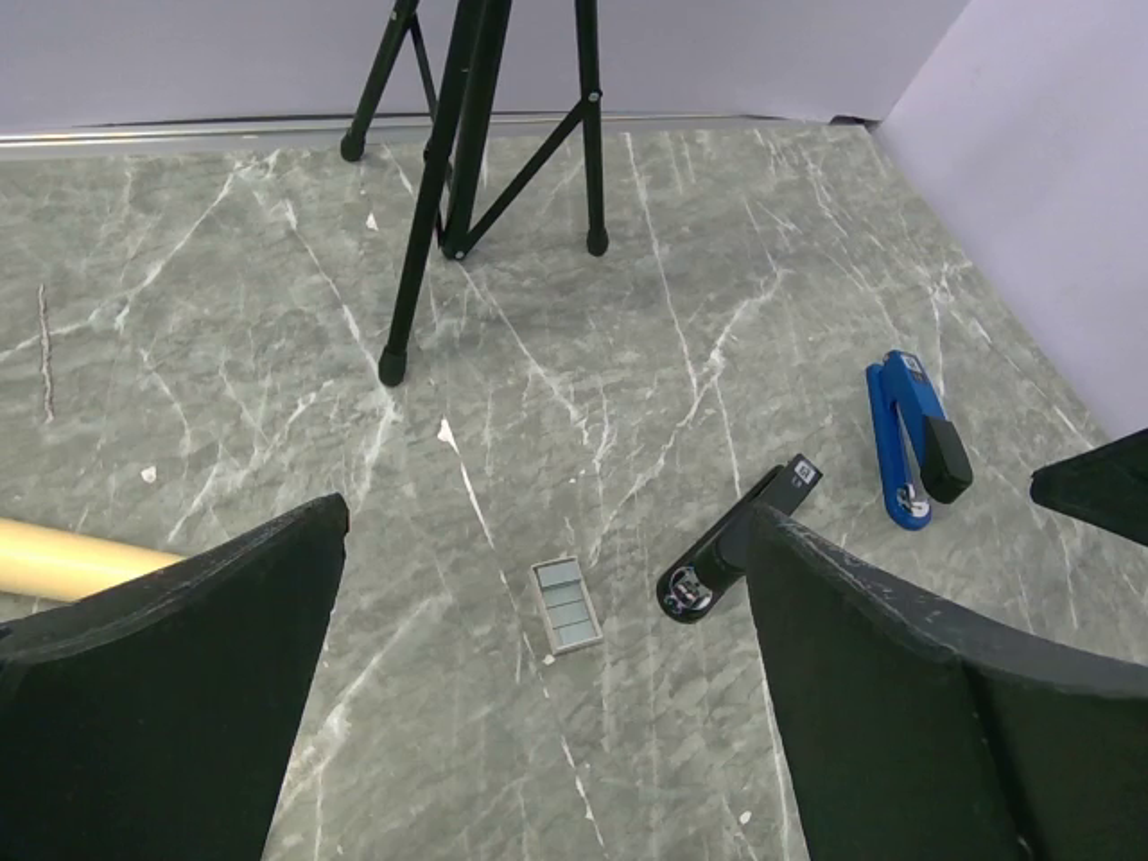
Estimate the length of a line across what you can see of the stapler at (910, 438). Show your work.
True size ≈ 6.0 cm
Edge pixels: (875, 443), (957, 432)
Size in the image = √((957 - 875)² + (443 - 432)²) = 83 px
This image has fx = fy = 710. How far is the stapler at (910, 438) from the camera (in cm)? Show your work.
Depth = focal length · true size / size in the image = 710 · 6.0 / 83 = 51.3 cm
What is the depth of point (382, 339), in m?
0.497
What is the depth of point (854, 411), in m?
0.584
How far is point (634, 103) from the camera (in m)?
0.711
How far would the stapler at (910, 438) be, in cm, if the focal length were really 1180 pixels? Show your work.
Depth = focal length · true size / size in the image = 1180 · 6.0 / 83 = 85.3 cm
